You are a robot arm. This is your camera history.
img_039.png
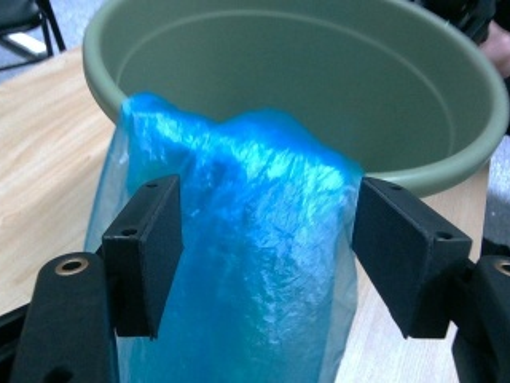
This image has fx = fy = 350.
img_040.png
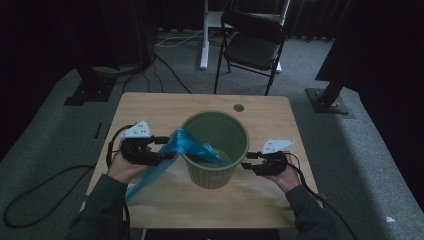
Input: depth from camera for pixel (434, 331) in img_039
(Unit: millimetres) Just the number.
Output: 78
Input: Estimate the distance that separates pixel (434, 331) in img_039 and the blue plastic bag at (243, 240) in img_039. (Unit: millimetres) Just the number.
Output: 59
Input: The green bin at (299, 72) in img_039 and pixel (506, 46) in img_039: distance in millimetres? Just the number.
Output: 197
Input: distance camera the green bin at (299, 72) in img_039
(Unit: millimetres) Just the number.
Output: 283
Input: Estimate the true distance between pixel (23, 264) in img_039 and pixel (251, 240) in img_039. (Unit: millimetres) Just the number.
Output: 269
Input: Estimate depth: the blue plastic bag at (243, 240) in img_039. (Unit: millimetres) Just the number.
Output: 115
